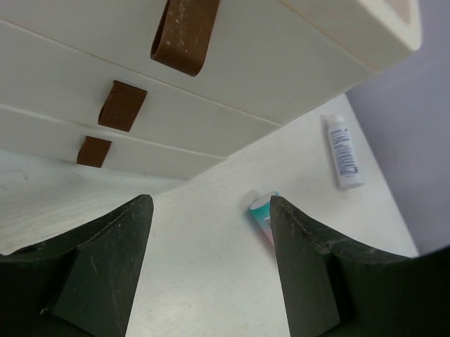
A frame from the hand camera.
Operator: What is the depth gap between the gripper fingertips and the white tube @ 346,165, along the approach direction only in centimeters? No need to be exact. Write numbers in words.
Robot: Twenty-six centimetres
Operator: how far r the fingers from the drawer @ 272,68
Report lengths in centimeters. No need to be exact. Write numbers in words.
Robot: Eight centimetres
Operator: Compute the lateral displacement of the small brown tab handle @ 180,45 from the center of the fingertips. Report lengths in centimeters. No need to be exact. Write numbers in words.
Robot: One centimetre to the left
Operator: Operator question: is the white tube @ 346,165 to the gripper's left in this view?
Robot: No
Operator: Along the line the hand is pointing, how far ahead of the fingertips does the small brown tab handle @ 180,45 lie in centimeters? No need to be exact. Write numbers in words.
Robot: Three centimetres
